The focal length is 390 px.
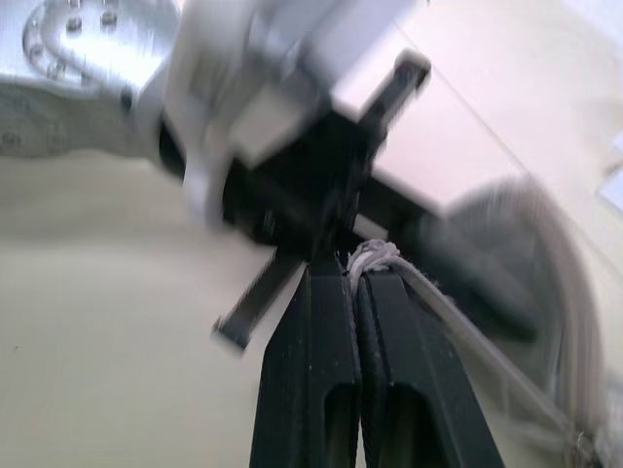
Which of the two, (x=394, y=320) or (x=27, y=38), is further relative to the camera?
(x=27, y=38)

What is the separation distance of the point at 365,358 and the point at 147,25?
5.18 inches

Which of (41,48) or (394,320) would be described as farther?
(41,48)

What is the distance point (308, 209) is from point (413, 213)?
0.159 feet

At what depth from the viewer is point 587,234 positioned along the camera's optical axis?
28.5 cm

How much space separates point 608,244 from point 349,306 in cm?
30.4

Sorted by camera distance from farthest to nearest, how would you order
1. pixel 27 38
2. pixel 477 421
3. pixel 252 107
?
1. pixel 27 38
2. pixel 252 107
3. pixel 477 421

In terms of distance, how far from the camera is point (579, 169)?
1.078 ft

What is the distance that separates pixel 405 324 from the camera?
0.066m

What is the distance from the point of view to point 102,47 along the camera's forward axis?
12.9 centimetres

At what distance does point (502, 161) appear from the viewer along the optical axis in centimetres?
30.4

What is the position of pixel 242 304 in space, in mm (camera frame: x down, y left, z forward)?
(23, 22, 128)

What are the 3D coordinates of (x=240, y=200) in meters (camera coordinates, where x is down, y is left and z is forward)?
(-0.011, 0.021, 0.120)

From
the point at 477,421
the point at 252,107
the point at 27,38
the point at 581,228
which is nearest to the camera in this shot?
the point at 477,421

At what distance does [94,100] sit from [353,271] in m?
0.111

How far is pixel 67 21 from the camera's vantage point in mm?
130

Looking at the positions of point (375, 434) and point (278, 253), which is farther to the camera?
point (278, 253)

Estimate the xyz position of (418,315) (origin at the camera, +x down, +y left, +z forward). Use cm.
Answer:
(1.4, -2.0, 6.9)

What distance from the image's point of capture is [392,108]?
0.432 ft

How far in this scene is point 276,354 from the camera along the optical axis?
64mm

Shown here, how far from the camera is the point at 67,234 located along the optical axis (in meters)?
0.174

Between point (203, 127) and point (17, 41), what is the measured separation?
8.2 cm

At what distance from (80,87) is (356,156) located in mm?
96
